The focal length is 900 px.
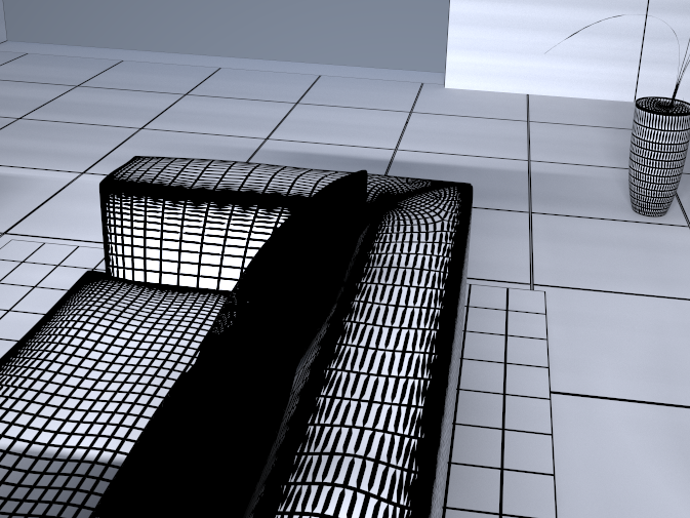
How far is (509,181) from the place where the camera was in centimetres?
375

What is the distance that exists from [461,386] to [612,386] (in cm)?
40

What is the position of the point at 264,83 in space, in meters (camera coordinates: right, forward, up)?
(-0.45, 5.04, 0.98)

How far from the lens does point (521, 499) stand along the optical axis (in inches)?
79.3

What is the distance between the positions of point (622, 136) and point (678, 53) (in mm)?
795

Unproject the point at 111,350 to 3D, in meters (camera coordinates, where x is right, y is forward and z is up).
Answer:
(-0.49, 1.97, -0.19)

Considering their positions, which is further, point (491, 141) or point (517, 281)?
point (491, 141)

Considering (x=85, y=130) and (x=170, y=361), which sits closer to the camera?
(x=170, y=361)

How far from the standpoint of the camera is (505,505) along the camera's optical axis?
1998 mm

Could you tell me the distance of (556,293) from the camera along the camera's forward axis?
287 centimetres

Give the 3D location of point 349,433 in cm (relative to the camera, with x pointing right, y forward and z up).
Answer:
(1, 131, -24)

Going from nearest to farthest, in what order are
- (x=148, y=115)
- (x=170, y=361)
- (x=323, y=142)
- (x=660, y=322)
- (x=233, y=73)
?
(x=170, y=361)
(x=660, y=322)
(x=323, y=142)
(x=148, y=115)
(x=233, y=73)

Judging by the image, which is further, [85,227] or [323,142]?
[323,142]

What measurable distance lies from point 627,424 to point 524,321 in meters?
0.52

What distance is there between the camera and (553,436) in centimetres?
222

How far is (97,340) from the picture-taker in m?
2.00

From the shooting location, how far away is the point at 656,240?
3244mm

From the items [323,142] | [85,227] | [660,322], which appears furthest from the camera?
[323,142]

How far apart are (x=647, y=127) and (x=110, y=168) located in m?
2.16

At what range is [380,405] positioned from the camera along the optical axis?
4.53 feet

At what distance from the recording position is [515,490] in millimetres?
2039

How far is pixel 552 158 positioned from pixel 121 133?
1974 mm

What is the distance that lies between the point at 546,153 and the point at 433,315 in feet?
8.66
